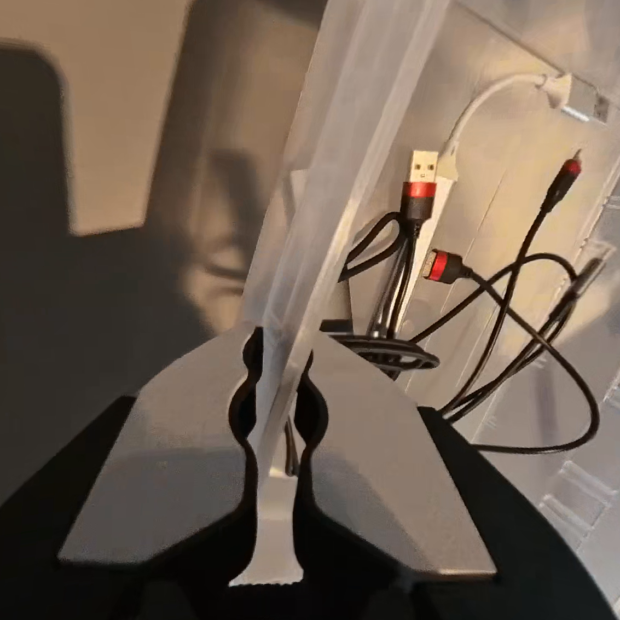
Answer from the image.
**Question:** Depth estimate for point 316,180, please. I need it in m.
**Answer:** 0.132 m

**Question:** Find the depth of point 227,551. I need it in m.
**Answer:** 0.066 m

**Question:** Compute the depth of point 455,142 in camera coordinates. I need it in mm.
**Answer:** 275 mm

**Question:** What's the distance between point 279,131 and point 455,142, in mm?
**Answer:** 102 mm

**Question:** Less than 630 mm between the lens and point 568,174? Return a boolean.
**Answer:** True

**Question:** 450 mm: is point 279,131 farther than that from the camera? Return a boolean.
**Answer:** False

